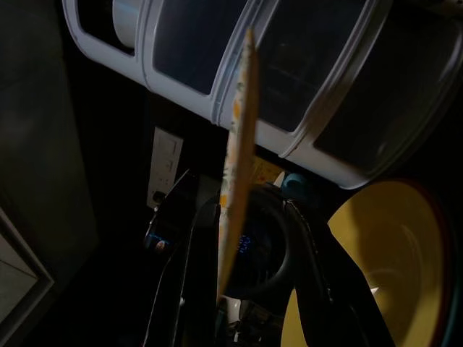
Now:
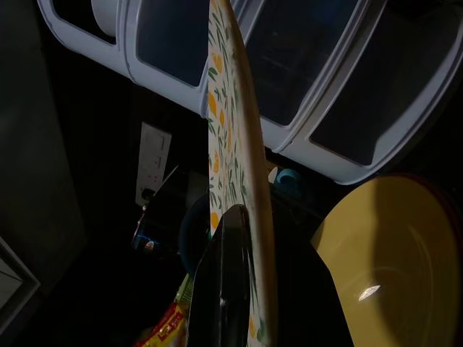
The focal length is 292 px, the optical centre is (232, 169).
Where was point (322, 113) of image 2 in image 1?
[326, 120]
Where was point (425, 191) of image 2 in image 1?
[418, 195]
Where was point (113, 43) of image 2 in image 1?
[132, 54]
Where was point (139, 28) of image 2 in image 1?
[156, 41]
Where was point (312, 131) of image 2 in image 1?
[316, 138]
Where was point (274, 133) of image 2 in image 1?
[280, 139]
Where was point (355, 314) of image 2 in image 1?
hidden
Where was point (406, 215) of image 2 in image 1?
[401, 217]
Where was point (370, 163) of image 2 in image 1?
[372, 169]
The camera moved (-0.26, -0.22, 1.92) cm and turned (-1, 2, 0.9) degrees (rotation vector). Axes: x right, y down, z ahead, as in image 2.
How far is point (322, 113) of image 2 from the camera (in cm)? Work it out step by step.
Same point in image 1: (326, 120)
Lens distortion: small
Corrected for the turn = (326, 120) rotated by (1, -2, -0.9) degrees = (314, 114)
Parallax in x = 314 - 322 = -8 px, too small to triangulate
Depth ≈ 29.5 cm
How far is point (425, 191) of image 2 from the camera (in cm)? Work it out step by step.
Same point in image 1: (418, 195)
Lens distortion: small
Corrected for the turn = (418, 195) rotated by (1, -2, -0.9) degrees = (404, 187)
Parallax in x = 404 - 425 = -21 px
Pixels from centre = 404 - 232 = 172 px
Depth = (focal length * move right - pixels from centre * move ahead) / parallax = (292 * (-0.26) - 172 * 1.92) / (-21) = (-75.92 - 330.24) / (-21) = -406.16 / (-21) = 19.3 cm
